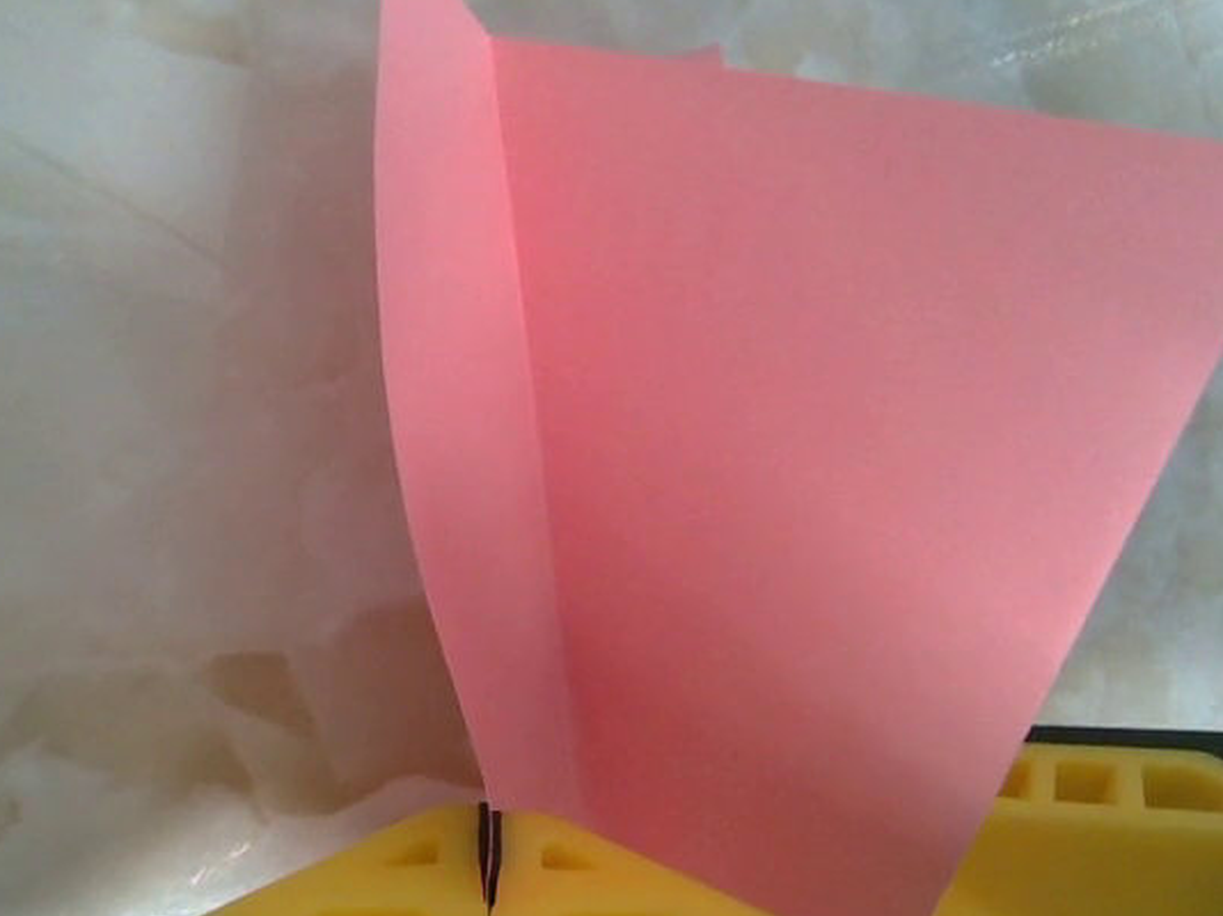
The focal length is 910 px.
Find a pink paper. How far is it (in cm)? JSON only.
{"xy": [791, 383], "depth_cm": 10.6}
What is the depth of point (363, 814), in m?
0.113
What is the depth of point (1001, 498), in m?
0.103
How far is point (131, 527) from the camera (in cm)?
9.5
